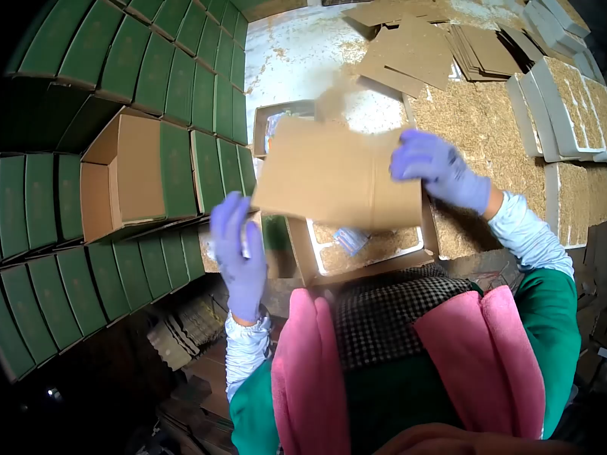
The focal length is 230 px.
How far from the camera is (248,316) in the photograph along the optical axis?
32.0 centimetres

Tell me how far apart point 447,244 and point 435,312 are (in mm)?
341

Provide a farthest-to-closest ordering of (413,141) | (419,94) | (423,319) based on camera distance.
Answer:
(419,94) → (413,141) → (423,319)

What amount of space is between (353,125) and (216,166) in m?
0.38

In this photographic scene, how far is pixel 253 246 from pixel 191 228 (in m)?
0.53

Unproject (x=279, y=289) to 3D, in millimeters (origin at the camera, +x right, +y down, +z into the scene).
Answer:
(-176, 434, 1598)

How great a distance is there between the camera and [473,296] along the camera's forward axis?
0.22 metres

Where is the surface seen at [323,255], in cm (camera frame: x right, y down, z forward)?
(4.2, 5.8, 48.5)

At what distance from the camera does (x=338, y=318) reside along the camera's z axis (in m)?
0.29

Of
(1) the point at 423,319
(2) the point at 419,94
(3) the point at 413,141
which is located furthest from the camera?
(2) the point at 419,94

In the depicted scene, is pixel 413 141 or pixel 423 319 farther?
pixel 413 141

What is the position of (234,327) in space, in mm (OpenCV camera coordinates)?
(-110, 155, 328)

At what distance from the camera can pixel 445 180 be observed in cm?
25.5

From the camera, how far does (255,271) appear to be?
30.5 centimetres

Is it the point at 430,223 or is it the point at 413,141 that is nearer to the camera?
the point at 413,141

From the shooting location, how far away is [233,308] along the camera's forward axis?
1.067 ft

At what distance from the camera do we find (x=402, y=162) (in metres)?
0.29

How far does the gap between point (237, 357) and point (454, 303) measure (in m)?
0.34

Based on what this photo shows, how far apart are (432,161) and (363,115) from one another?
0.41 m

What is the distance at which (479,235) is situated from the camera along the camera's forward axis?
482mm

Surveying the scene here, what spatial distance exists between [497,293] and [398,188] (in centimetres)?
19.8

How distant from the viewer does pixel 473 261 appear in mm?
1214

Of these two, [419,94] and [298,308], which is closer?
[298,308]
